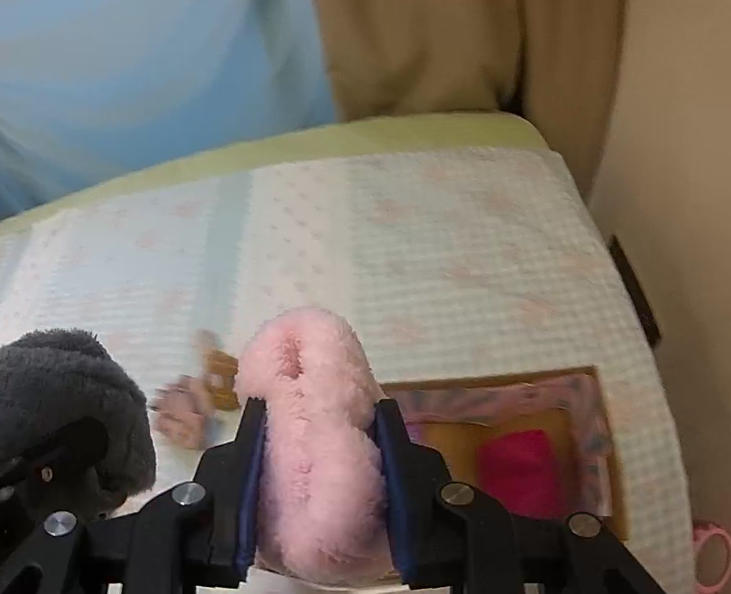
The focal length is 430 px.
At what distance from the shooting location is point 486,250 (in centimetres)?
57.3

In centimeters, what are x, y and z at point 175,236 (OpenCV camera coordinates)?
(-32.1, -10.5, 67.3)

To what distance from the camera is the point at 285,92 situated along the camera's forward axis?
0.927 meters

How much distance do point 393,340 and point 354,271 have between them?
0.120m

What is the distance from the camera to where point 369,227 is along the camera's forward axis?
623mm

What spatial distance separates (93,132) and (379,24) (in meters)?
0.794

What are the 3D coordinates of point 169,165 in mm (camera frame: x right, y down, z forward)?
(-413, -286, 818)

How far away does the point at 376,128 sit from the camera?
775mm

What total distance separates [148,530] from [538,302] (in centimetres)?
52.3

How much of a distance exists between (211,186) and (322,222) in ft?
0.823

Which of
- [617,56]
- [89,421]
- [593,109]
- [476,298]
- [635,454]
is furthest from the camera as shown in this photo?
[593,109]

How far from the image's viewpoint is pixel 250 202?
0.690 metres

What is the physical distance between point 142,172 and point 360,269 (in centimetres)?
58.6

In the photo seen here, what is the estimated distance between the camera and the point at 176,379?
51.9cm

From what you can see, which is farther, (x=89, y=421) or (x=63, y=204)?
(x=63, y=204)

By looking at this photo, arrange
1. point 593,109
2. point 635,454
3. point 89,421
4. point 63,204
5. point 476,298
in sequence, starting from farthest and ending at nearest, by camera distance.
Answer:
1. point 63,204
2. point 593,109
3. point 476,298
4. point 635,454
5. point 89,421

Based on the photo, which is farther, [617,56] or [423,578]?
[617,56]

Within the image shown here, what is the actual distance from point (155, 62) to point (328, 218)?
0.630 meters

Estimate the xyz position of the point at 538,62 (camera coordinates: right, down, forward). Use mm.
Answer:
(333, -430, 664)

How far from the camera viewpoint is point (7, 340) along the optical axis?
23.60 inches

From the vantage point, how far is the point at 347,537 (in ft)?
0.257

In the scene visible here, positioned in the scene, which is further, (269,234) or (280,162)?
(280,162)

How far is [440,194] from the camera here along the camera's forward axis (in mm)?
645
